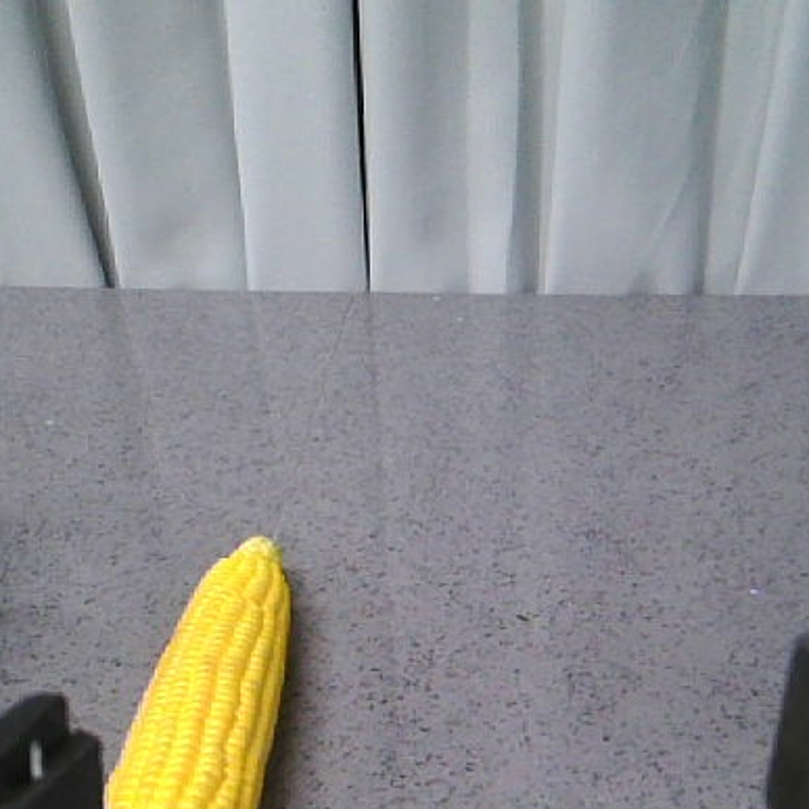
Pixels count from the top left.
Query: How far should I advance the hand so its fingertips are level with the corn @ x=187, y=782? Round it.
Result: 7 inches forward.
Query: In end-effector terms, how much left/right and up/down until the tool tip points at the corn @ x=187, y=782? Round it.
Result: 3 inches left and 5 inches down in the gripper's frame.
